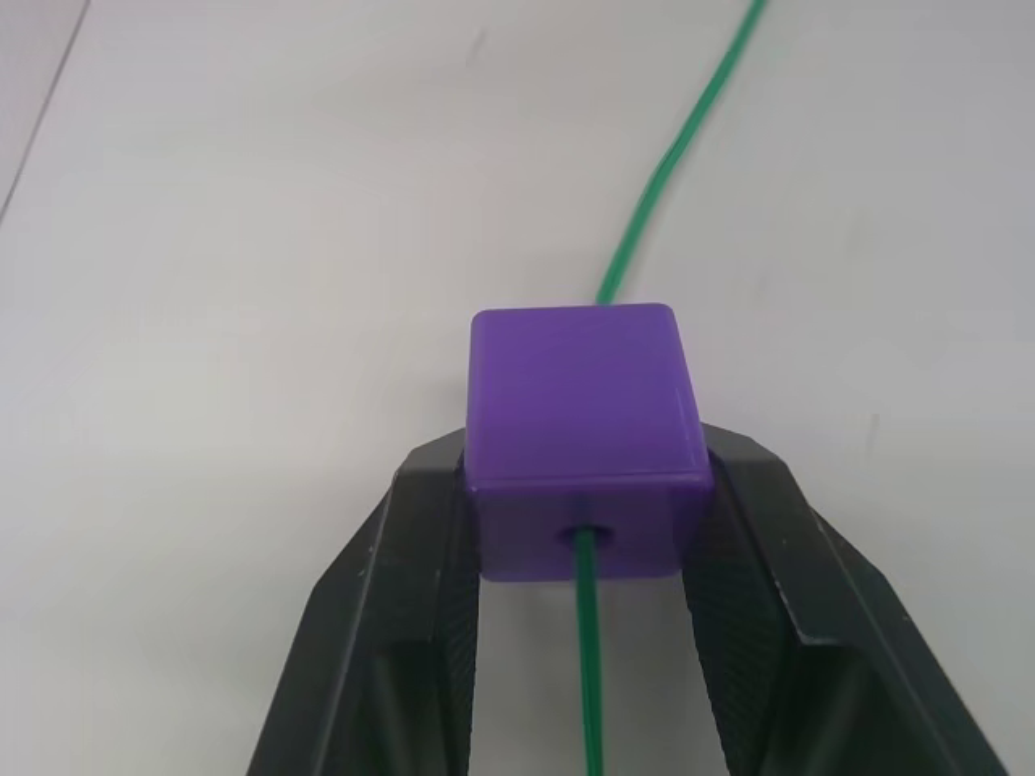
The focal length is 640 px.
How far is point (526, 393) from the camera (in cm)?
8.1
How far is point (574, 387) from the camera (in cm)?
8.1
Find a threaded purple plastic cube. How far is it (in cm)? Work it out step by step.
Pixel: (586, 434)
Edges: (467, 447), (704, 438)
Apparent size = sqrt((704 - 467)^2 + (447 - 438)^2) = 237 px
Actual size: about 2.8 cm
Distance = focal length * actual size / apparent size = 640 * 2.8 / 237 = 7.6 cm
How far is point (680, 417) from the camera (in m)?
0.08
